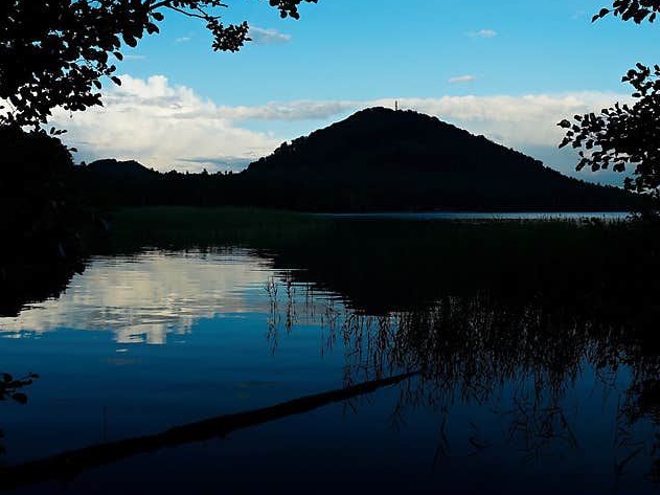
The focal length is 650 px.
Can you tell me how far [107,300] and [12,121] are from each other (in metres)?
18.1

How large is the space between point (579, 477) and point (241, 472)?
14.8ft

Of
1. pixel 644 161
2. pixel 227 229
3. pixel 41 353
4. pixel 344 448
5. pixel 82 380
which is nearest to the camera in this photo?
pixel 644 161

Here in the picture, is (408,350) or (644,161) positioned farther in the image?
(408,350)

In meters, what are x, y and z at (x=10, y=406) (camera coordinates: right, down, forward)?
(-5.34, 2.67, 11.43)

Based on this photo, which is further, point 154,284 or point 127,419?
point 154,284

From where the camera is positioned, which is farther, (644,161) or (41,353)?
(41,353)

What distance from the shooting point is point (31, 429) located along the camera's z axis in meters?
10.4

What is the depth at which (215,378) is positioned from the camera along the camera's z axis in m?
13.9

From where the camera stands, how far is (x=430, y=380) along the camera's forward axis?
12944 mm

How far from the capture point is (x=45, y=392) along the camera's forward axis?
1252 centimetres

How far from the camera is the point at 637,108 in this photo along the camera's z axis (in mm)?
7890

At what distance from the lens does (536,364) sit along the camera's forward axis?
13.7 metres

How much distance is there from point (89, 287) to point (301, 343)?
14722mm

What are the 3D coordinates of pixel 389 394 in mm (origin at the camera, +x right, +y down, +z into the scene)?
(1114, 2713, 12085)

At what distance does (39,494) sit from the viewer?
312 inches

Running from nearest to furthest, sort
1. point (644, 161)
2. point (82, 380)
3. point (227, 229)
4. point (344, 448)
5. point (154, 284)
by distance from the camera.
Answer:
point (644, 161), point (344, 448), point (82, 380), point (154, 284), point (227, 229)

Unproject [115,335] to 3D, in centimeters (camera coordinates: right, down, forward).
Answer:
(-582, 239, 1828)

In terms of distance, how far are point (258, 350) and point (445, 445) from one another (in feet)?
25.6

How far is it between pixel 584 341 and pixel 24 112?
12.7m

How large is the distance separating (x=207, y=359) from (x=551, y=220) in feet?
197

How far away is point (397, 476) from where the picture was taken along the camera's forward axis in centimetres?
866

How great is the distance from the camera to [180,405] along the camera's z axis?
39.1 ft
